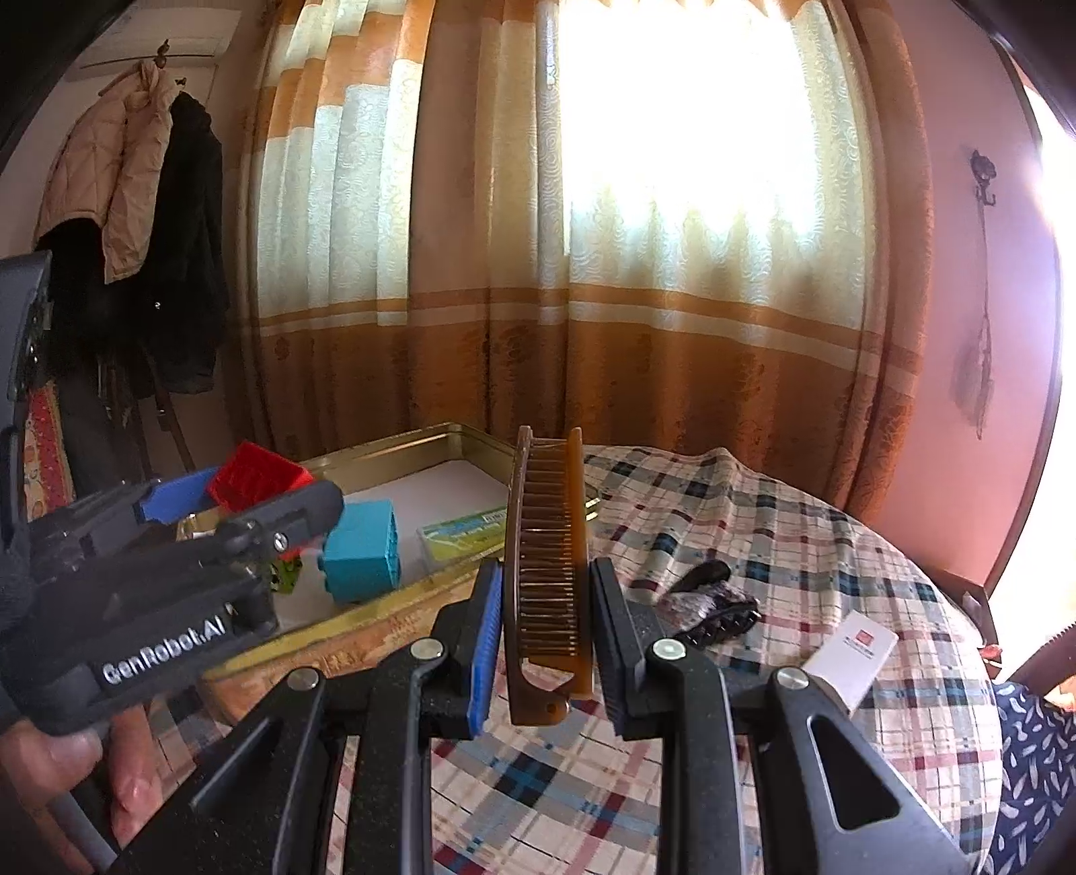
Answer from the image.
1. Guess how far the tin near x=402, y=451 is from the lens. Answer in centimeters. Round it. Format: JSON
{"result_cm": 38}
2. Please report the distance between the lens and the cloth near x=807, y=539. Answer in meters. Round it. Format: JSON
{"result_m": 0.31}
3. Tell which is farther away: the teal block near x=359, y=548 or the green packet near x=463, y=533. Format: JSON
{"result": "green packet"}
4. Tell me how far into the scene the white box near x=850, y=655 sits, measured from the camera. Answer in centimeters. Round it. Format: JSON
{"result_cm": 17}
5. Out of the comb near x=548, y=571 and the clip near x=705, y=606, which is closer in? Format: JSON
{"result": "comb"}
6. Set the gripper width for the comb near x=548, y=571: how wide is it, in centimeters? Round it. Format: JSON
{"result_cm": 2}
